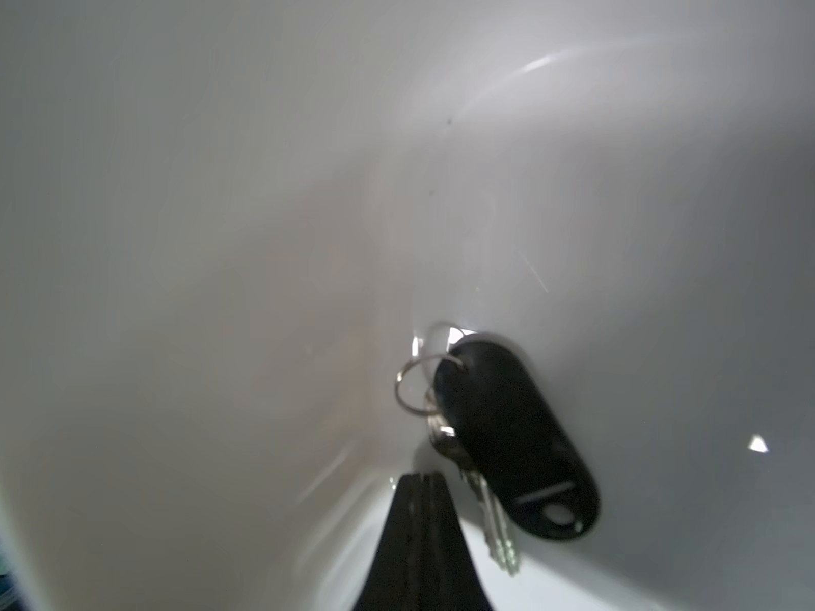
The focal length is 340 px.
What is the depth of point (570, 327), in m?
0.066
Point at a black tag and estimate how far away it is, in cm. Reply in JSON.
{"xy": [510, 434], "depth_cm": 7.9}
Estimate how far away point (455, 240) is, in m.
0.070
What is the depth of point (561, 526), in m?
0.080
